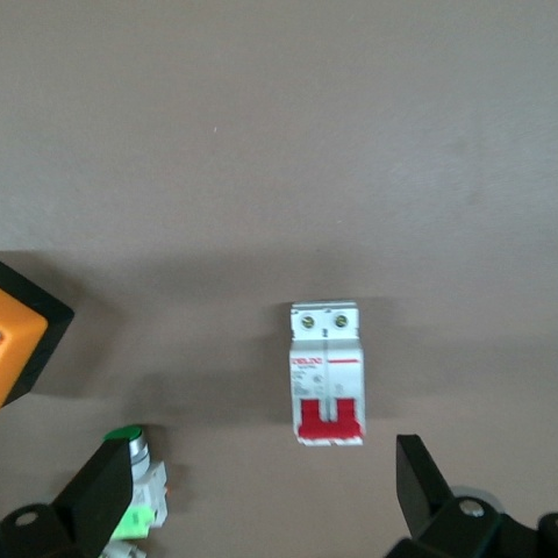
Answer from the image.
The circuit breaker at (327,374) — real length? around 75 mm
